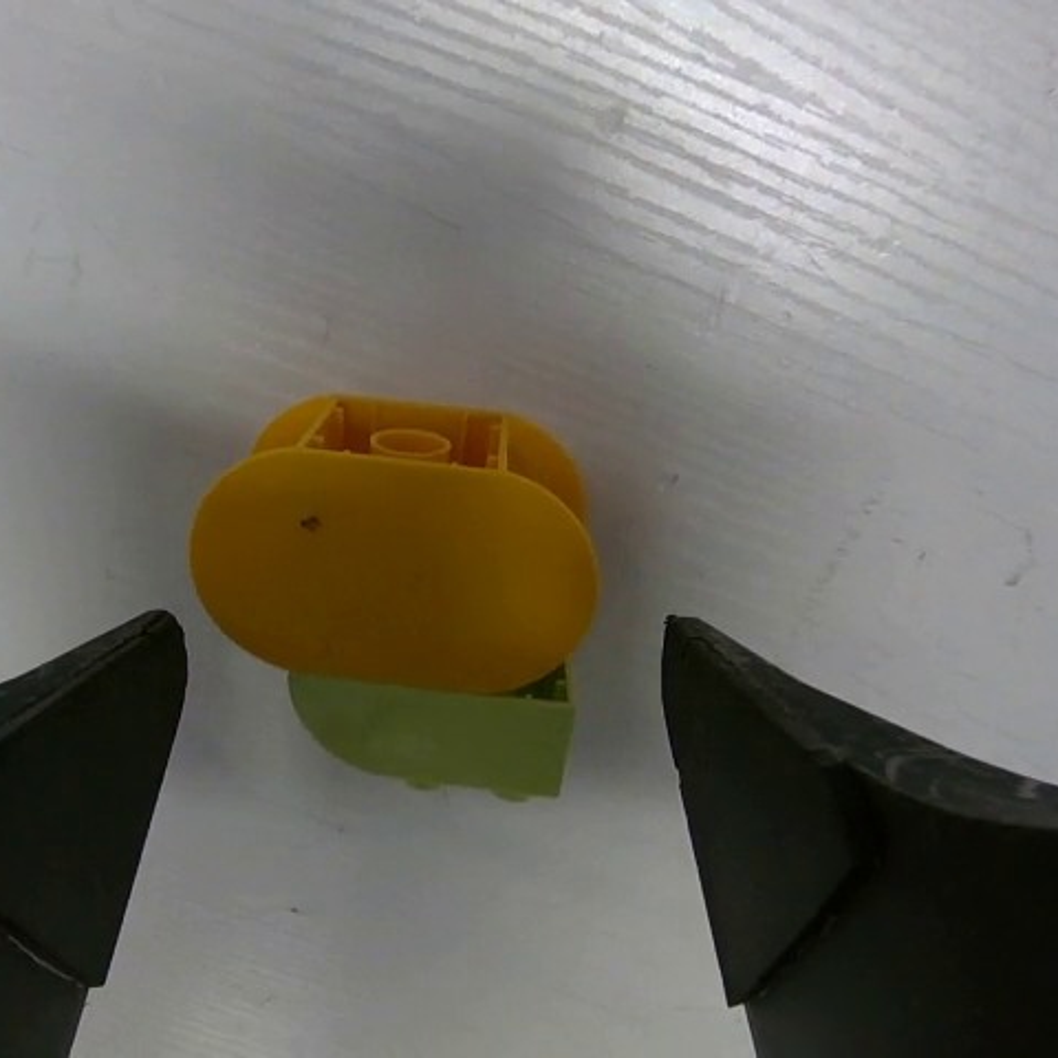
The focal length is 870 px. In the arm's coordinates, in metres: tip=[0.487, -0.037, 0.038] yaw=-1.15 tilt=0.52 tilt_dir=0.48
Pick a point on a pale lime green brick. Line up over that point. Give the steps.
Pale lime green brick: at (435, 732)
Where the gripper would land: (419, 634)
Offset right in the image ~ 0.004 m
Offset up in the image ~ -0.014 m
Image right, in the arm's axes = (cos(yaw), sin(yaw)) = (cos(-1.15), sin(-1.15)) = (0.408, -0.913)
Image up, in the arm's axes = (-sin(yaw), cos(yaw)) = (0.913, 0.408)
Move = offset right * image right + offset up * image up = 0.004 * (0.408, -0.913) + (-0.014) * (0.913, 0.408) = (-0.011, -0.009) m
Goal = tip + move = (0.487, -0.037) + (-0.011, -0.009) = (0.476, -0.046) m
Length of the move = sqrt((-0.011)**2 + (-0.009)**2) = 0.014 m
Lined up to begin with (within 0.02 m)? 0.014 < 0.02, so yes
